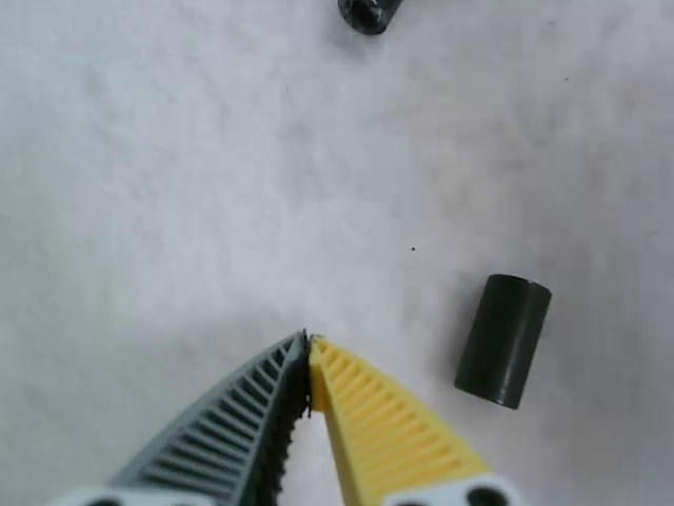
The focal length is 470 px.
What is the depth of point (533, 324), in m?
0.128
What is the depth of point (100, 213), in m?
0.150
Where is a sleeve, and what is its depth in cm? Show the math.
Pixel: (503, 341)
Edge pixels: (484, 398), (521, 278)
Span in the image = √((521 - 484)² + (398 - 278)²) = 126 px
True span ≈ 3.4 cm
Depth = focal length × true span / span in the image = 470 × 3.4 / 126 = 12.7 cm
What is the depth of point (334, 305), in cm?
14.3
